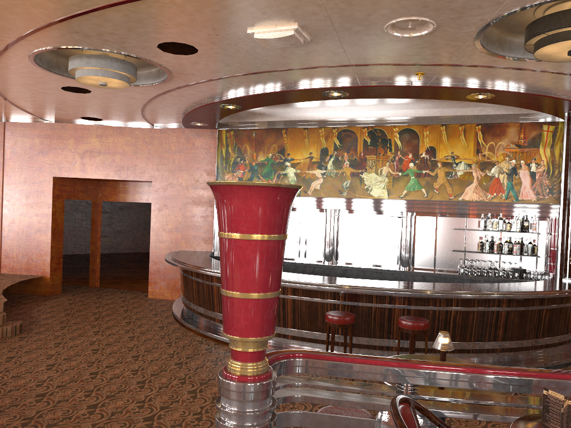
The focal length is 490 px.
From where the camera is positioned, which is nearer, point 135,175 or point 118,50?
point 118,50

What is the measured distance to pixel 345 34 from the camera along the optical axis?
4.65 metres

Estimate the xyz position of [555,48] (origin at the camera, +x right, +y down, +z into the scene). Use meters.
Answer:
(2.35, -1.50, 4.31)

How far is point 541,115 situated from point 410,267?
3.30 meters

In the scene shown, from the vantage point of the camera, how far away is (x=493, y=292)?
6001 mm

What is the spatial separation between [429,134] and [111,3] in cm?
605

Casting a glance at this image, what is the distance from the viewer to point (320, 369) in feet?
7.36

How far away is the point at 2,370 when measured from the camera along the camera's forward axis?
5.57 metres

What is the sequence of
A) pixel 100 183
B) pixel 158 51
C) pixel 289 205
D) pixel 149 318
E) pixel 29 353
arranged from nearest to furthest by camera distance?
pixel 289 205 → pixel 158 51 → pixel 29 353 → pixel 149 318 → pixel 100 183

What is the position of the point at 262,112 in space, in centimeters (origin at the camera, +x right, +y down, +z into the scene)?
(-43, -208, 948)

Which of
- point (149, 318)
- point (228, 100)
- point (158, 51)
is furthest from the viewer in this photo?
point (149, 318)

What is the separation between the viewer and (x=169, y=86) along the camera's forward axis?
6922mm

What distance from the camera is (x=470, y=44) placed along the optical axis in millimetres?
4785

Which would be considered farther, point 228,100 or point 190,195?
point 190,195

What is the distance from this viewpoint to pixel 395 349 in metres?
6.18

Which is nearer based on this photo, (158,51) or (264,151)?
(158,51)

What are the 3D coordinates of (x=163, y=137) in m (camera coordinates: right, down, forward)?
(-2.54, -1.74, 10.28)

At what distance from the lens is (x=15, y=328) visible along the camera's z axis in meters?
7.08

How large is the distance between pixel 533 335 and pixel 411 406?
17.3 ft

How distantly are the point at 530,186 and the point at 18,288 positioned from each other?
10012 millimetres

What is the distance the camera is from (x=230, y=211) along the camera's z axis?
1885 mm

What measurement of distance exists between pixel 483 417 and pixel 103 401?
12.7ft

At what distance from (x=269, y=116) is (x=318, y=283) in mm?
4557
